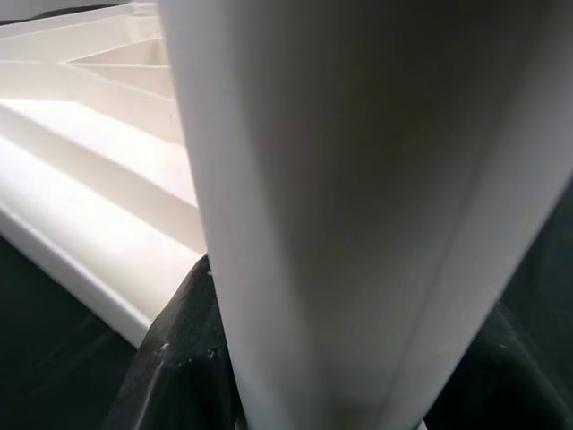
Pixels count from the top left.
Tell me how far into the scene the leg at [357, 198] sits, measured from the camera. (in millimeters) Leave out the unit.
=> 48
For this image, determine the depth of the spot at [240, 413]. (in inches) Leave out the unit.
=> 2.6
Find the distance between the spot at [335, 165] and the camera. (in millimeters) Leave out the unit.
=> 46
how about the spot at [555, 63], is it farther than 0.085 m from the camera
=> No
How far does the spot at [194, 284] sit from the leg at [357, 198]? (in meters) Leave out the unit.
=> 0.036
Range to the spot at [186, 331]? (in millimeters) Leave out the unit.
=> 59
